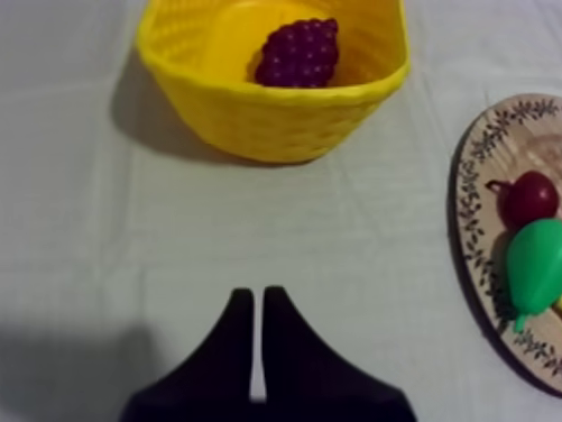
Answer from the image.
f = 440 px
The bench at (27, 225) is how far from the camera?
330mm.
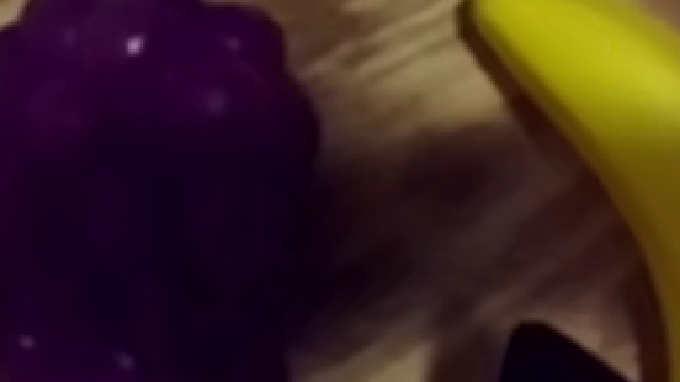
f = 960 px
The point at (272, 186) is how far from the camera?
152mm.
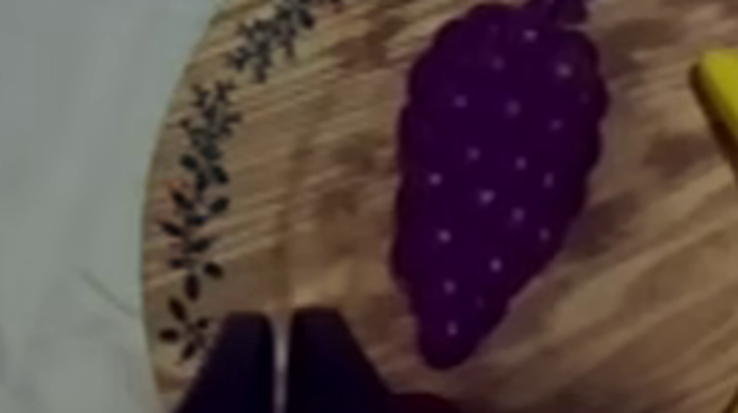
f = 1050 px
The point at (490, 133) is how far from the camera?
326mm.
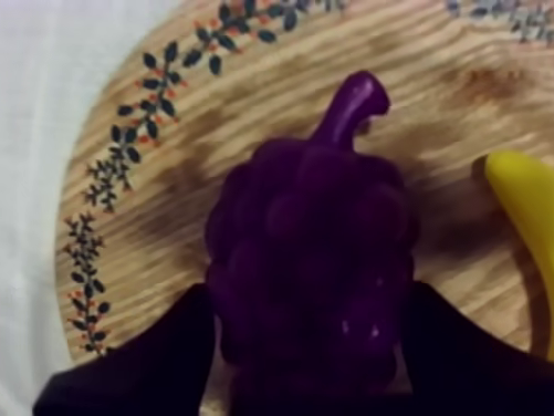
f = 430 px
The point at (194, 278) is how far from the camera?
190mm.
